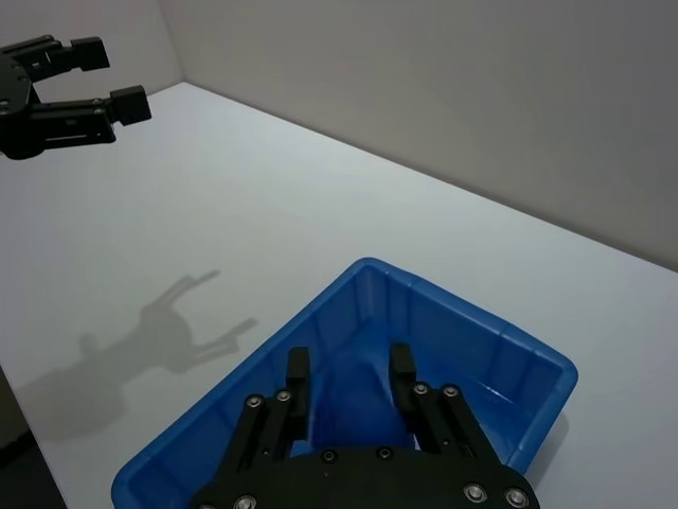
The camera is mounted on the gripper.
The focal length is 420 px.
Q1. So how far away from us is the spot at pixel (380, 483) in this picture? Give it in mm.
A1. 103

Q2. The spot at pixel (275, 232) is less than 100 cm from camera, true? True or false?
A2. true

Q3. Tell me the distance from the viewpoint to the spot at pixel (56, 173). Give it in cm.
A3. 65.6

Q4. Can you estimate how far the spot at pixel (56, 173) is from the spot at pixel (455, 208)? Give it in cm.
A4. 61.1

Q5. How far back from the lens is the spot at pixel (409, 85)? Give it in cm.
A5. 49.8

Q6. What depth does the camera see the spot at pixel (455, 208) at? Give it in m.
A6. 0.495

